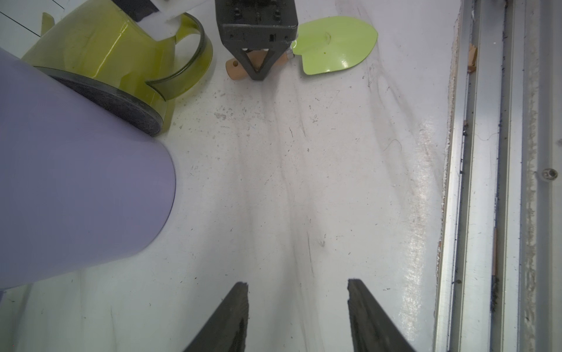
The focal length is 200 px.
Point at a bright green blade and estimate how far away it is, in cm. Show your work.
Position in the image: (334, 43)
Opposite edges: (292, 50), (377, 36)
Apparent span = √((377 − 292)² + (50 − 36)²) = 86 px
Actual span ≈ 10.1 cm
Depth = focal length × actual span ÷ apparent span = 200 × 10.1 ÷ 86 = 23.5 cm
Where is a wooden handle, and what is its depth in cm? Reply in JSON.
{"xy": [237, 72], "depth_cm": 24.6}
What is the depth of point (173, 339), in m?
0.219
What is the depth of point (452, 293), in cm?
17.8
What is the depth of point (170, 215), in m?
0.248
